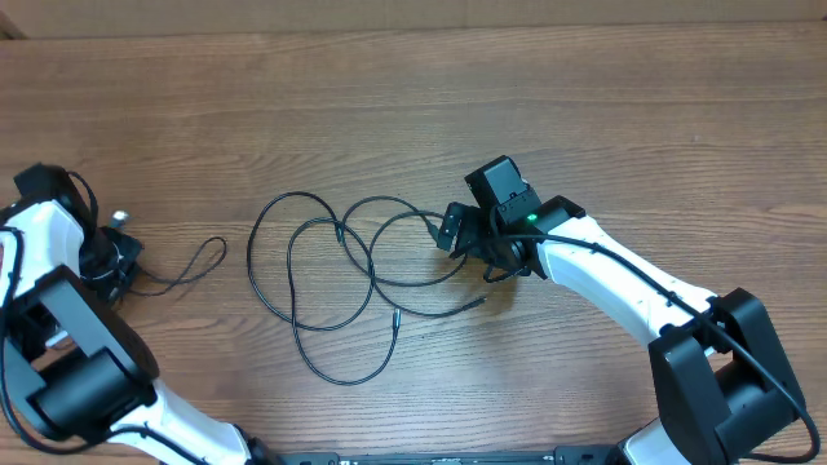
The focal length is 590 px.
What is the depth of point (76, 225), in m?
0.63
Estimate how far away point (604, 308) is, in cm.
55.3
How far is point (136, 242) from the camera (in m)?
0.82
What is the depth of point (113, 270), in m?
0.77
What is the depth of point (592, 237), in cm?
57.6
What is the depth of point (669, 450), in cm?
57.0
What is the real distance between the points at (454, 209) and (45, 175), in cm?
51.0
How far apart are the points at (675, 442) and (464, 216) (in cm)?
39.0
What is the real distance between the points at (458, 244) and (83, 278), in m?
0.49
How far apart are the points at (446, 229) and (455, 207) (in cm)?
3.3
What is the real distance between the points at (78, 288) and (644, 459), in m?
0.58
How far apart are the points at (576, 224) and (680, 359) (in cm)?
19.5
